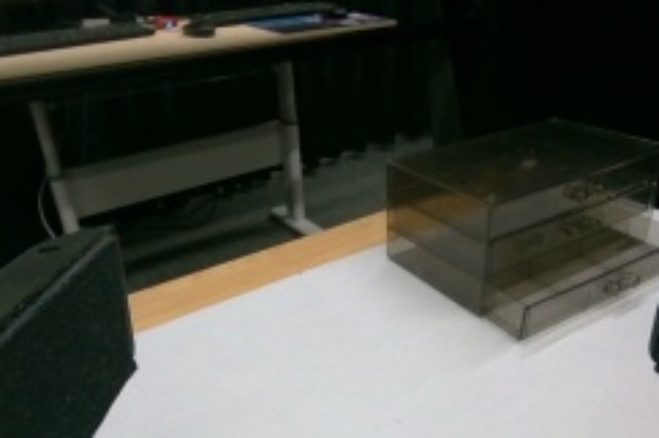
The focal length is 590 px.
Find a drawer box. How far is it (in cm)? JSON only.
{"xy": [529, 224], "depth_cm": 48.1}
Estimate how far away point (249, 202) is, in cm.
245.1
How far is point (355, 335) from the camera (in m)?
0.484
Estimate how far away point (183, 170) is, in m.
1.917
